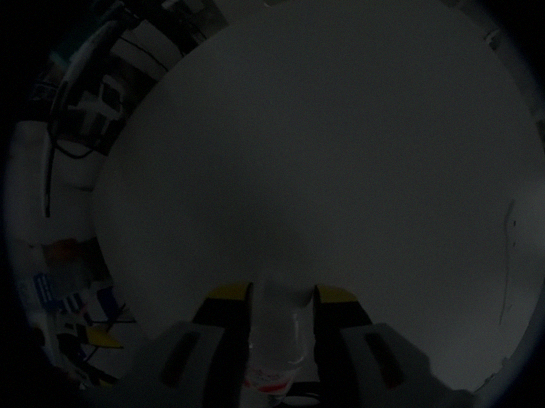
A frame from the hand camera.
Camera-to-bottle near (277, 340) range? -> Somewhere near 14.2 centimetres.
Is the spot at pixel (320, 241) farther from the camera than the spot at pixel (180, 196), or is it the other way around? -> That would be the spot at pixel (180, 196).
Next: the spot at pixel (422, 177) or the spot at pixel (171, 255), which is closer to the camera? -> the spot at pixel (422, 177)
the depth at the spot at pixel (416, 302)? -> Around 11.7 centimetres.
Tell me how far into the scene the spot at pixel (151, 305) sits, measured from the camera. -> The depth is 17.6 centimetres.
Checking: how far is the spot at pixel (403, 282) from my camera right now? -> Depth: 12.0 centimetres.
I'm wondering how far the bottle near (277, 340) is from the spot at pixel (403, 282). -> 13.2 centimetres
